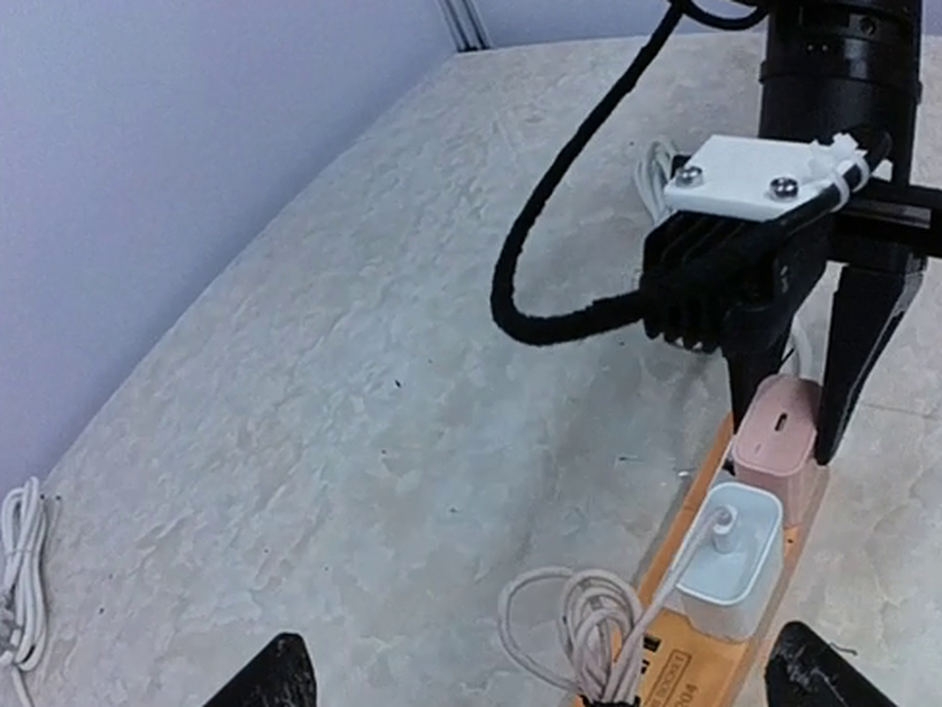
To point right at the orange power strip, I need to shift 2.3 inches to the right and 4.7 inches down.
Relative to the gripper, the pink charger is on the right.
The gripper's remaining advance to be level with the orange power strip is 3.1 inches.
